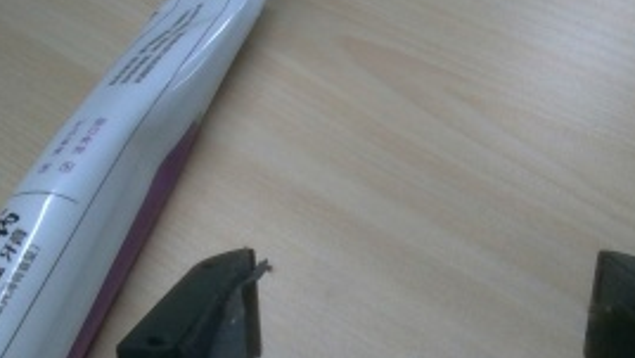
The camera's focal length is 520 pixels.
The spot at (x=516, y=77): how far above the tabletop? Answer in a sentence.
Measured up from the tabletop, the spot at (x=516, y=77) is at 0.000 m.
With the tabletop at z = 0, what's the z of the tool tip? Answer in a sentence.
To bring its tips level with the tabletop, the hand must descend 0.029 m.
